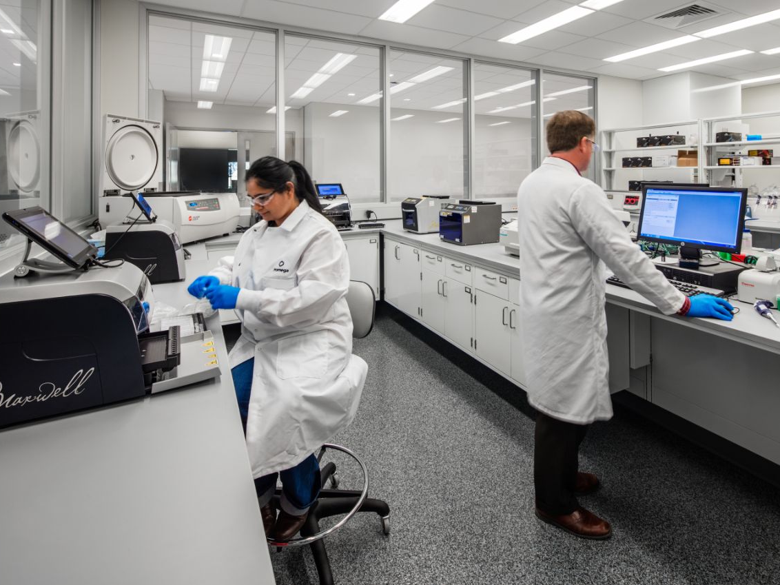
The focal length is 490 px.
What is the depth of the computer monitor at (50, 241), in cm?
118.2
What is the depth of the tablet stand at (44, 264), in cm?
116.5
